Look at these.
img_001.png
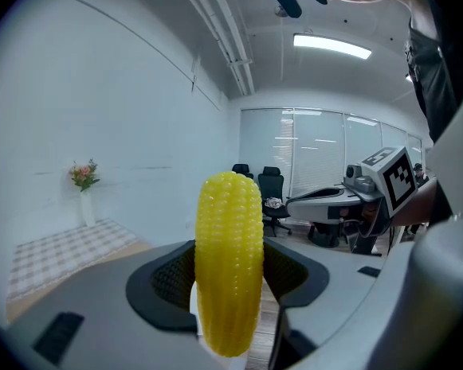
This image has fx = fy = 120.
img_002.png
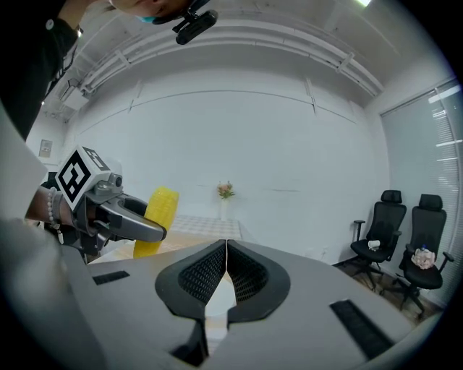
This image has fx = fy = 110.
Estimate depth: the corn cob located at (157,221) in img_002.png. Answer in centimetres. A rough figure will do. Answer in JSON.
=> {"result_cm": 14}
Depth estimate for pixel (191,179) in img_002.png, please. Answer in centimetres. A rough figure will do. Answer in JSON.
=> {"result_cm": 101}
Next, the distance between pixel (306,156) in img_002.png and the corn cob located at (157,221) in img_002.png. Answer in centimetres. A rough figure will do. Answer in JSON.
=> {"result_cm": 127}
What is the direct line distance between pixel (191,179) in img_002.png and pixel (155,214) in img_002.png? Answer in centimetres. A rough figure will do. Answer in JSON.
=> {"result_cm": 92}
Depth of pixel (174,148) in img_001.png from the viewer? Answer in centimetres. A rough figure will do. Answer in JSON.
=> {"result_cm": 108}
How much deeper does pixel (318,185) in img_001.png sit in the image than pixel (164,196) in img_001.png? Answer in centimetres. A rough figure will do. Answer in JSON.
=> {"result_cm": 107}
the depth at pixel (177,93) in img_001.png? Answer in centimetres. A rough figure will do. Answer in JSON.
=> {"result_cm": 97}
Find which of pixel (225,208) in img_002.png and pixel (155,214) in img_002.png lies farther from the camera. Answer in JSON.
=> {"result": "pixel (225,208) in img_002.png"}
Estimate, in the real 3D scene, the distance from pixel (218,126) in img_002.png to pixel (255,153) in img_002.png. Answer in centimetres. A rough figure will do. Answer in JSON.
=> {"result_cm": 44}
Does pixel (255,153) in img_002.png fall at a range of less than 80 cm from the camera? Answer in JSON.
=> {"result": false}
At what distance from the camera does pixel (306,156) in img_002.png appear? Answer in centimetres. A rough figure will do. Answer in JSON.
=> {"result_cm": 99}
